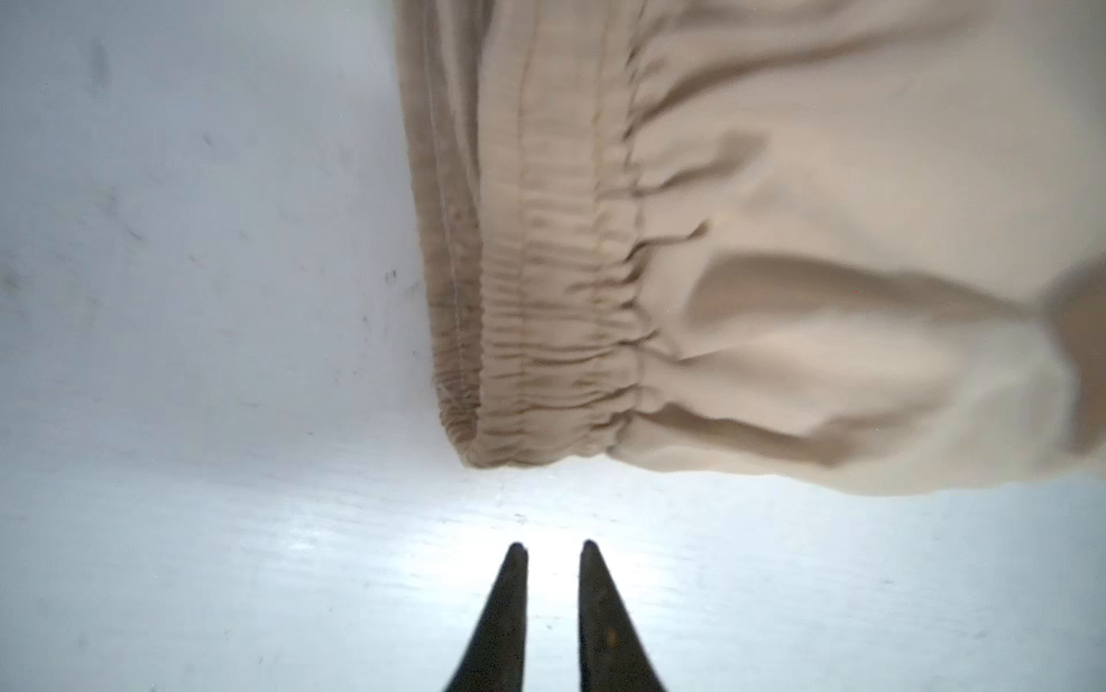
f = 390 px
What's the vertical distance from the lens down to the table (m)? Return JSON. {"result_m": 0.14}
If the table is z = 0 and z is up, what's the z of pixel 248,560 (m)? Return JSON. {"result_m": 0.00}
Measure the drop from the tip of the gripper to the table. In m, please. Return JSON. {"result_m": 0.05}
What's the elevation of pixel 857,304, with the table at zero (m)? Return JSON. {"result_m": 0.03}
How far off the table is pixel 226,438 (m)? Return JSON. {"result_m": 0.00}
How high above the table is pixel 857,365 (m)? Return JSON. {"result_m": 0.02}
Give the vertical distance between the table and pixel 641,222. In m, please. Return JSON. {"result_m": 0.04}
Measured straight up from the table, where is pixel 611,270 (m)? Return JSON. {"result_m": 0.04}
